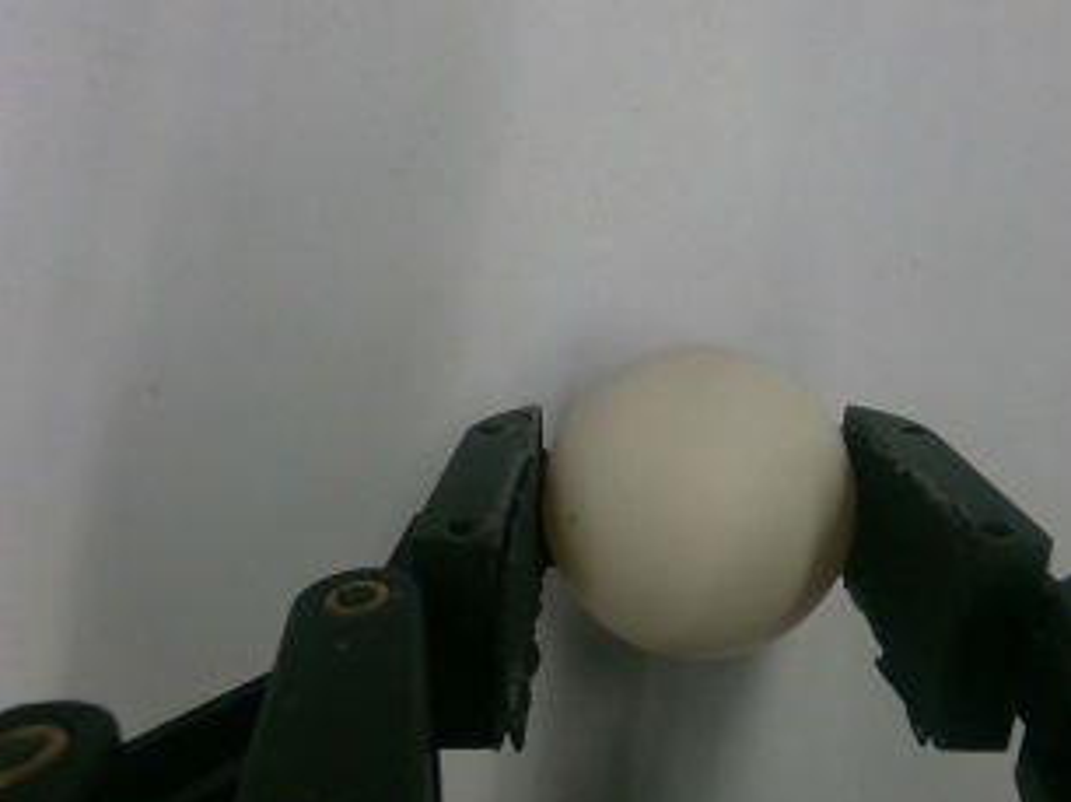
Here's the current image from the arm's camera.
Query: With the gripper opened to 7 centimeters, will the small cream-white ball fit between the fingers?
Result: Yep
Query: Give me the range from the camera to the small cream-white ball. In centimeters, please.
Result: About 7.4 centimeters
